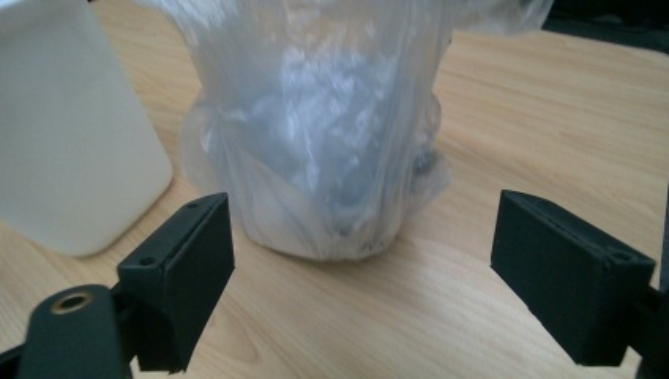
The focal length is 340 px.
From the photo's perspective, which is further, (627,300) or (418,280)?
(418,280)

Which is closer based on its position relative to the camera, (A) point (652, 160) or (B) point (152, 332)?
(B) point (152, 332)

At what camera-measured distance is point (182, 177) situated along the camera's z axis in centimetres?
29.4

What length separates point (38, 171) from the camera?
0.19 m

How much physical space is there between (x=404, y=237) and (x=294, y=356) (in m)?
0.11

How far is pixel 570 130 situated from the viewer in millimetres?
306

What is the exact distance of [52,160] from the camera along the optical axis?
191 mm

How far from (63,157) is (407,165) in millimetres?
195

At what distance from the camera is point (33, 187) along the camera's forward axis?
0.627 feet

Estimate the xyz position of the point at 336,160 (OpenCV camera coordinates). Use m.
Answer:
(0.002, -0.015, 0.176)

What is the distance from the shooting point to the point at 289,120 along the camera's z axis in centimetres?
18.3

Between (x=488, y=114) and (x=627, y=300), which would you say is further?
(x=488, y=114)

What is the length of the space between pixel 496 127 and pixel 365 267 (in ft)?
0.61

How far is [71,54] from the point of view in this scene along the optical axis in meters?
0.18

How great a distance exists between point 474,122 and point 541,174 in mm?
77

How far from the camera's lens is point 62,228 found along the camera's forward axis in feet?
0.71

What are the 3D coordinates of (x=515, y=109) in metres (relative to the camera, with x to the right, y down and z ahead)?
(0.174, -0.076, 0.328)

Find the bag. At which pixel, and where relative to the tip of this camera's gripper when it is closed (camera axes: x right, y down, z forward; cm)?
(332, 135), offset (-1.0, -3.4, 6.4)
